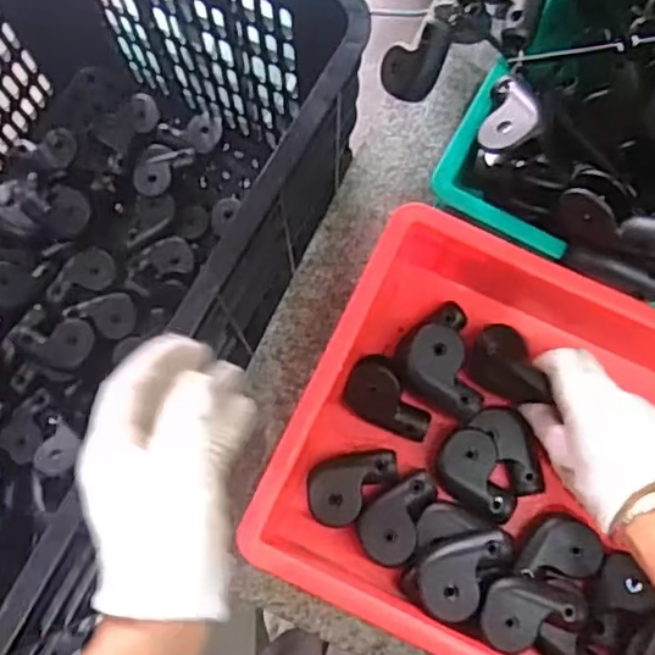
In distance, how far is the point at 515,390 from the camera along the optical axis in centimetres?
54.7

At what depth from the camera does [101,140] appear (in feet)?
2.394

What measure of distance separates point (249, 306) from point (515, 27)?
0.293m

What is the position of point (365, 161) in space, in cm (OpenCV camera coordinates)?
(3.1, -13.8, 61.3)

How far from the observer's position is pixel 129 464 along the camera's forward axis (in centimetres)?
34.5

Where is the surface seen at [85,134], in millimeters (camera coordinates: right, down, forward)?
(-241, -192, 744)

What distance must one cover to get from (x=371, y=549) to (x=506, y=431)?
0.130 m

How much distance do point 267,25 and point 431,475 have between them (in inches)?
14.25

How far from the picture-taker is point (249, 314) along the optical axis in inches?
24.27

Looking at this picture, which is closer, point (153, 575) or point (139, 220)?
point (153, 575)

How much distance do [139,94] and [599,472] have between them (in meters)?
0.576

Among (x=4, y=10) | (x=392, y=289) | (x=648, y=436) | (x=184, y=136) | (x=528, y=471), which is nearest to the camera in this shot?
(x=648, y=436)

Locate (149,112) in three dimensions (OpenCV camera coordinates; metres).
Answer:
(-0.184, -0.223, 0.771)

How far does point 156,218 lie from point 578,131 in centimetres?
40.1

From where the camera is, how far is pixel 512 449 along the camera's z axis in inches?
21.06

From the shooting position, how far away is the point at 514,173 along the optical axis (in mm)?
503

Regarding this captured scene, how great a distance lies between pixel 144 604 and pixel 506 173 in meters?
0.355

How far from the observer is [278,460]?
480mm

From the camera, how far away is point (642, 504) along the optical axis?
44.8 centimetres

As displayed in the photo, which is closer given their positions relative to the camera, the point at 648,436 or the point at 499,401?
the point at 648,436

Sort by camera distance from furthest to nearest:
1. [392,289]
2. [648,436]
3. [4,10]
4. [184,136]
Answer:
[184,136] > [4,10] > [392,289] > [648,436]

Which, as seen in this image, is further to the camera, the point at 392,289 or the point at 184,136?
the point at 184,136

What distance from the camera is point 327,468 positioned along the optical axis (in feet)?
1.761
